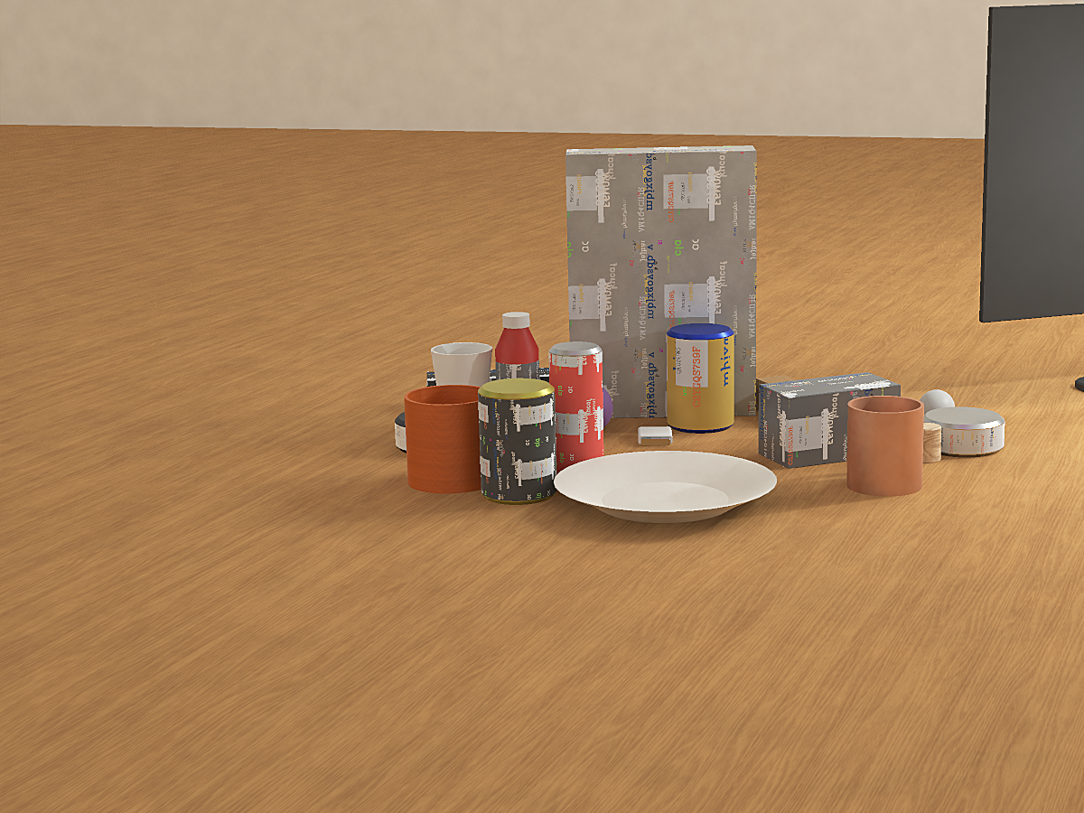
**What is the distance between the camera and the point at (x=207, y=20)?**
19.4 feet

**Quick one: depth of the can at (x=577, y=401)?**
6.1 feet

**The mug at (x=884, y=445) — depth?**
5.9 feet

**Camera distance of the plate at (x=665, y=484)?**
6.1 feet

